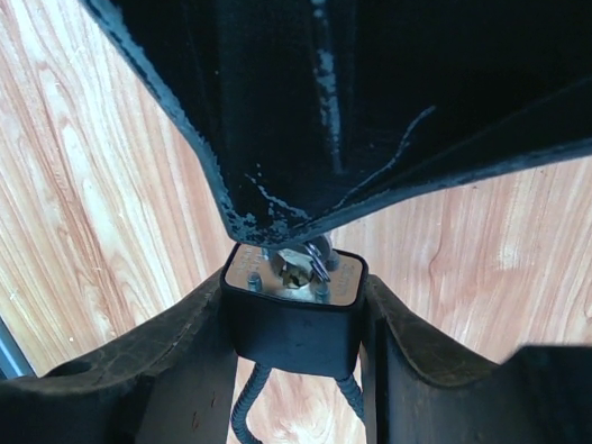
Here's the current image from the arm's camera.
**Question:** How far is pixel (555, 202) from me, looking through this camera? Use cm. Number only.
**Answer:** 25.4

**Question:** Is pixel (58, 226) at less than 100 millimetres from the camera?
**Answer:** no

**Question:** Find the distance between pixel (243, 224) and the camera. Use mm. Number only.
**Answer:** 91

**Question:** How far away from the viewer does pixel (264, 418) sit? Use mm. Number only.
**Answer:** 65

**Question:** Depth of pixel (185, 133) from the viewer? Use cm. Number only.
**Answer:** 7.2

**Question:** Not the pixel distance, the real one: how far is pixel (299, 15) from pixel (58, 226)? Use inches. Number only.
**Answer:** 9.0

